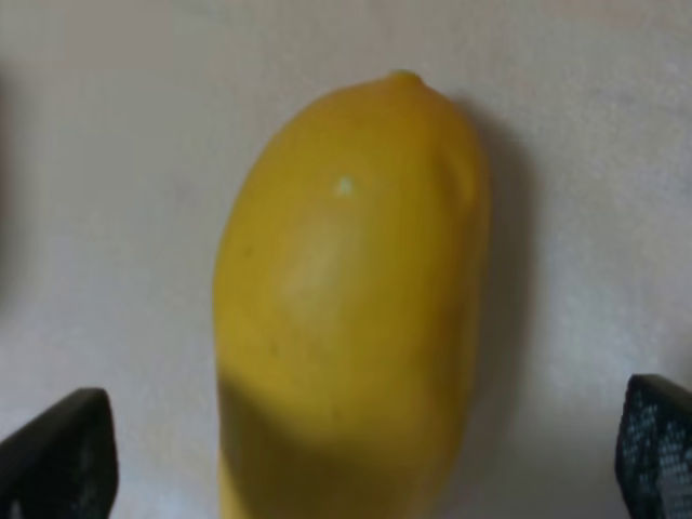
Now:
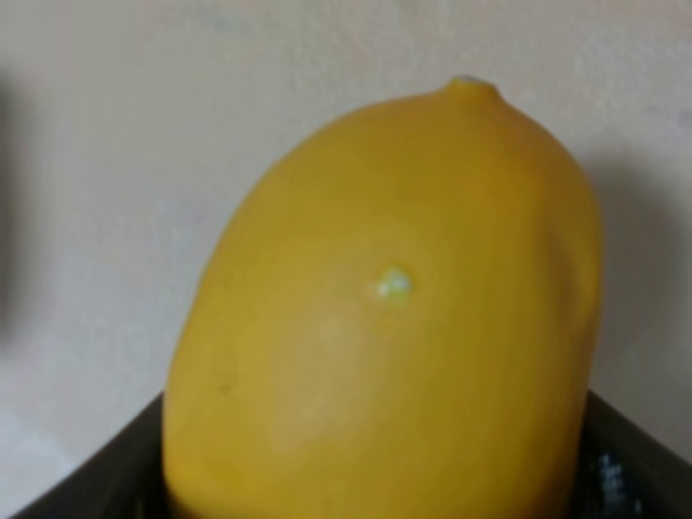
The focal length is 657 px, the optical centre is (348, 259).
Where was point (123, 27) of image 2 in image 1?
[112, 19]
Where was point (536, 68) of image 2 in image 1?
[493, 59]
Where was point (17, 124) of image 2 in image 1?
[10, 111]
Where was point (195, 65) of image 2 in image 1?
[179, 55]
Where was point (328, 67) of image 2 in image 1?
[303, 57]
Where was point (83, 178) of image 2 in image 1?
[74, 162]
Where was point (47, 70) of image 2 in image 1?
[39, 60]
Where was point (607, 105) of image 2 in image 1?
[556, 93]
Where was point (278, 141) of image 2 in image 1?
[257, 126]
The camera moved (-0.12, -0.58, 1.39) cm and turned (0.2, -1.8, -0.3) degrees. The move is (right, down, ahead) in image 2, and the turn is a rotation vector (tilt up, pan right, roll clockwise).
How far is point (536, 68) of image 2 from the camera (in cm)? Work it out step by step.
Match in image 1: (493, 59)
Lens distortion: small
With the camera's turn undone = (493, 59) rotated by (-0.2, 1.8, 0.3) degrees = (516, 61)
Parallax in x = 516 - 536 = -20 px
Pixels from centre = 516 - 348 = 168 px
Depth = (focal length * move right - pixels from centre * move ahead) / parallax = (657 * (-0.12) - 168 * 1.39) / (-20) = (-78.84 - 233.52) / (-20) = -312.36 / (-20) = 15.6 cm
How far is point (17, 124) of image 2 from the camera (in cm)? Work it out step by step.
Match in image 1: (10, 111)
Lens distortion: small
With the camera's turn undone = (10, 111) rotated by (-0.2, 1.8, 0.3) degrees = (37, 114)
Parallax in x = 37 - 17 = 20 px
Pixels from centre = 37 - 348 = -311 px
Depth = (focal length * move right - pixels from centre * move ahead) / parallax = (657 * (-0.12) - (-311) * 1.39) / 20 = (-78.84 - (-432.29)) / 20 = 353.45 / 20 = 17.7 cm
